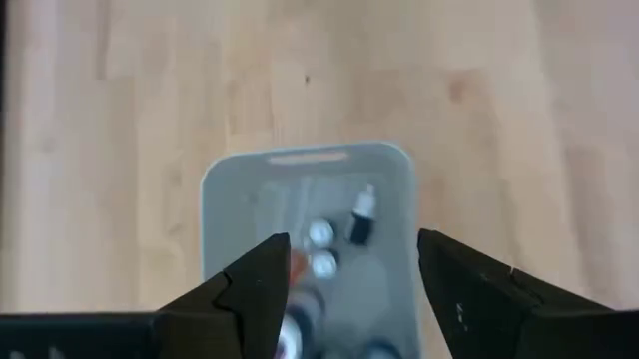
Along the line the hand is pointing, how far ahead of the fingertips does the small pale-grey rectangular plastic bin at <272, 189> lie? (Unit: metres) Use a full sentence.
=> The approach depth from the fingertips to the small pale-grey rectangular plastic bin at <272, 189> is about 0.169 m.
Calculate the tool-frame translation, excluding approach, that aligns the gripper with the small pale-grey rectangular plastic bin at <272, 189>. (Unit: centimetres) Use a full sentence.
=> Aligning the claw with the small pale-grey rectangular plastic bin at <272, 189> in the gripper's own frame takes 5.5 cm left and 4.7 cm down.
